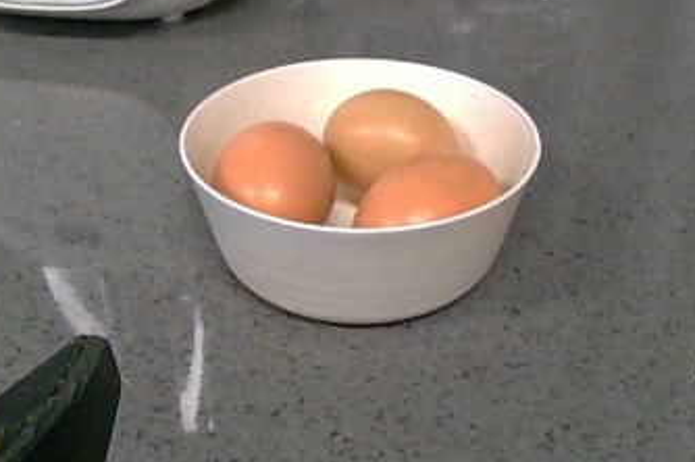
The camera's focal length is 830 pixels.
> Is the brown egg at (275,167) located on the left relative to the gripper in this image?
yes
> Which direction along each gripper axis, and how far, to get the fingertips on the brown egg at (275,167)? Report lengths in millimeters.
Using the gripper's own axes, the move from the fingertips to the brown egg at (275,167) is 40 millimetres to the left, 62 millimetres down and 159 millimetres forward.
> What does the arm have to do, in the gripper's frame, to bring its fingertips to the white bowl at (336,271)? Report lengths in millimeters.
Shift 19 millimetres to the left, 75 millimetres down and 119 millimetres forward.
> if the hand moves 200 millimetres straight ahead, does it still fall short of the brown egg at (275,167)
no
